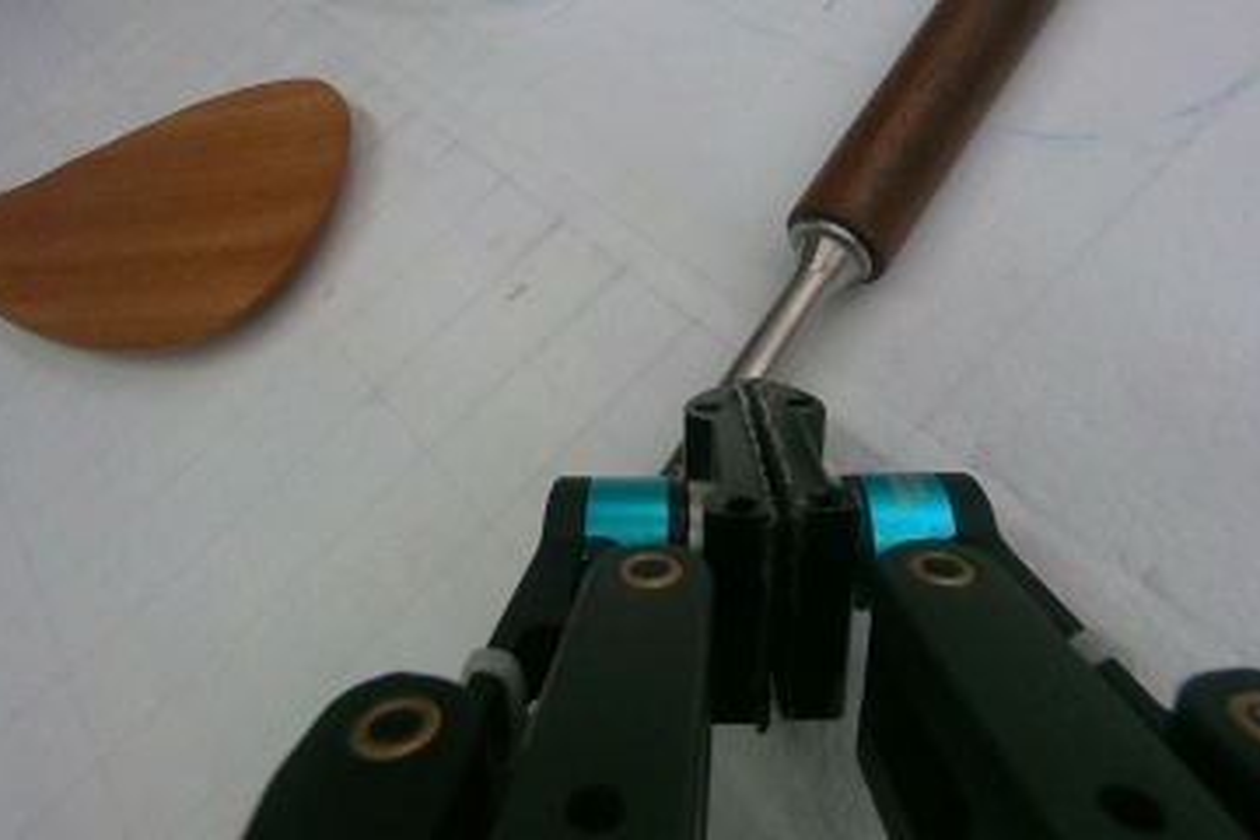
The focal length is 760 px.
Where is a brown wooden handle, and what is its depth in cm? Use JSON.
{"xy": [876, 183], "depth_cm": 11.6}
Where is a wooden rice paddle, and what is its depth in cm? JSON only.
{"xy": [124, 253], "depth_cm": 17.0}
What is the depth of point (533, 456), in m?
0.124
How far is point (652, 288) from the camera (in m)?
0.133
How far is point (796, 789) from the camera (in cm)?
9.2
